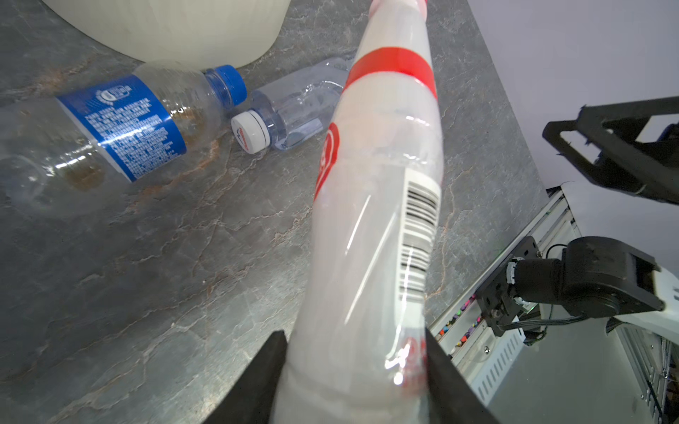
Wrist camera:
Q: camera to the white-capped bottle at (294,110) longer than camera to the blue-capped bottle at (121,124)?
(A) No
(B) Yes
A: B
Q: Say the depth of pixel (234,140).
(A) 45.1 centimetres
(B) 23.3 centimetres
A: B
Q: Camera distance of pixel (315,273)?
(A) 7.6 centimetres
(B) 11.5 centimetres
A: A
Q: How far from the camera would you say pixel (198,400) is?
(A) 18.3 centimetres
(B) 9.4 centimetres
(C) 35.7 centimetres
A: A
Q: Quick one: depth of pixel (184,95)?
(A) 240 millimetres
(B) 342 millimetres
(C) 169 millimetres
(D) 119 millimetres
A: C
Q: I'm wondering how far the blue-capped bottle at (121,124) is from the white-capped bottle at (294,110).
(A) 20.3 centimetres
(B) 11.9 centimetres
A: B
